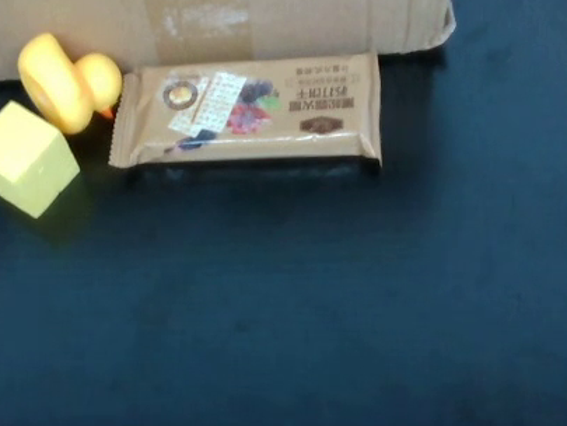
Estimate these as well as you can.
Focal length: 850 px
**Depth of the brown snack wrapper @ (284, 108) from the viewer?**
Roughly 42.7 cm.

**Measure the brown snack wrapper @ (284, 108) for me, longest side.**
Roughly 13.3 cm.

